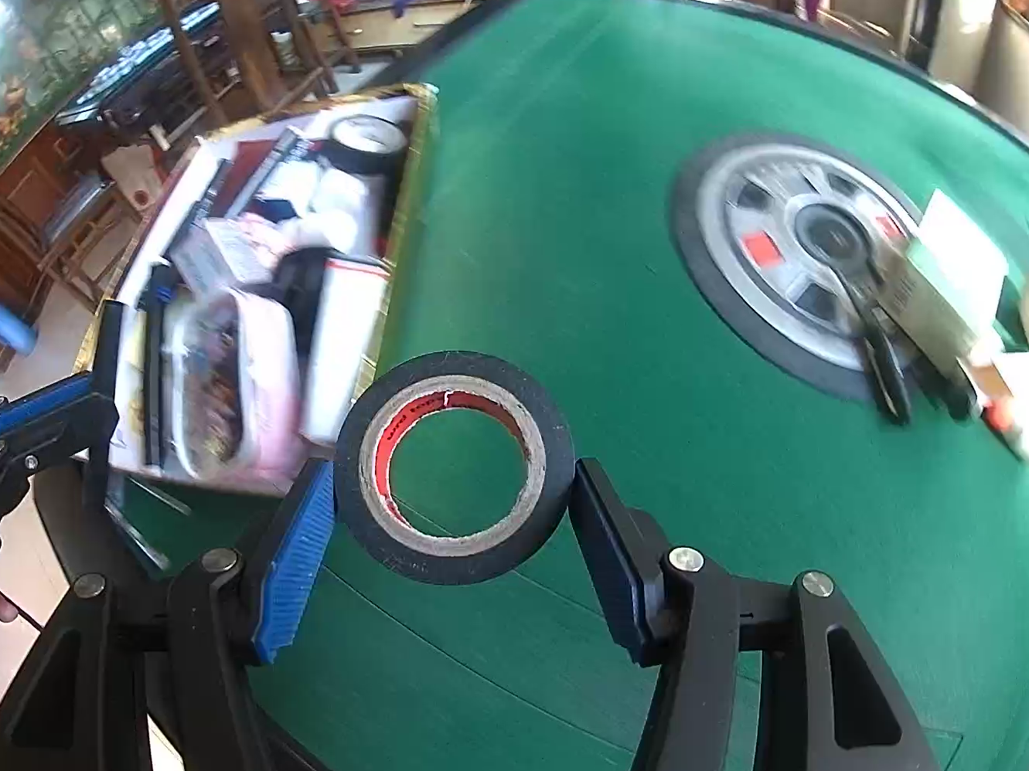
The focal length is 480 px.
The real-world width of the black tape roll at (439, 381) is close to 60 millimetres.
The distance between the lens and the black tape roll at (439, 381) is 125 millimetres.
